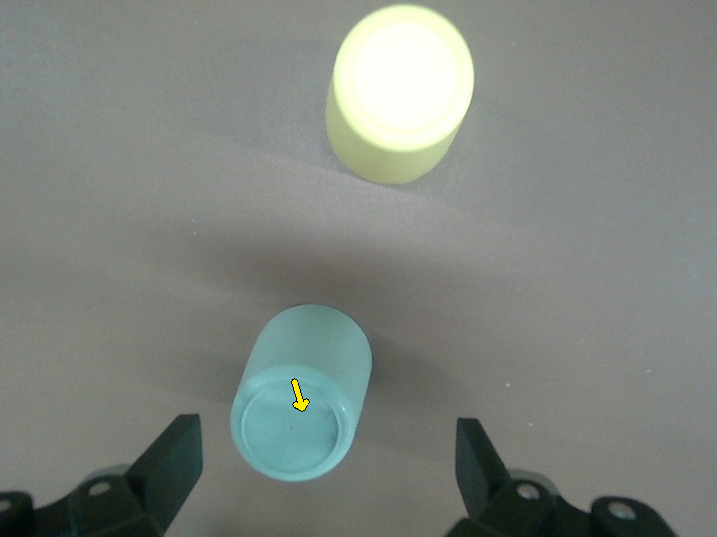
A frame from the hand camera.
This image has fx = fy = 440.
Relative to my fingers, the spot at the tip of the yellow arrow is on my left.
